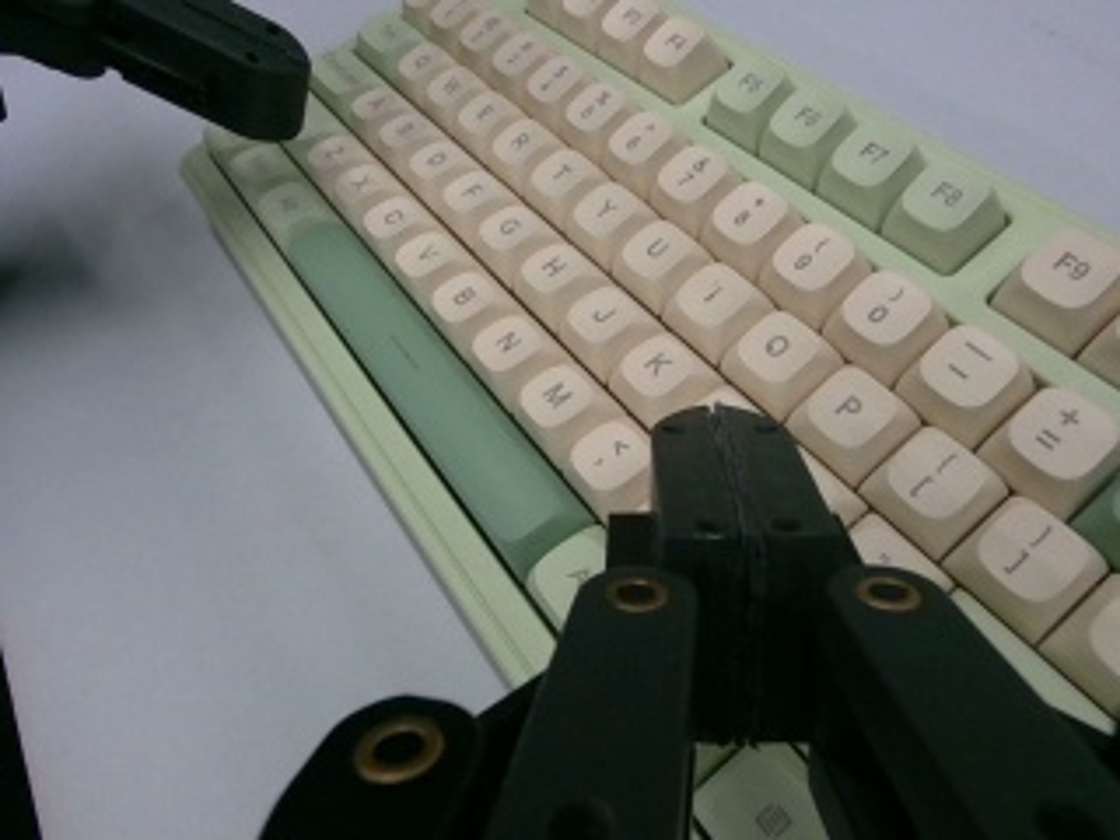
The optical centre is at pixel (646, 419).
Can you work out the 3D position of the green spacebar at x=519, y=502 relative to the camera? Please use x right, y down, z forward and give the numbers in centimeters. (-2.4, 1.6, 14.4)
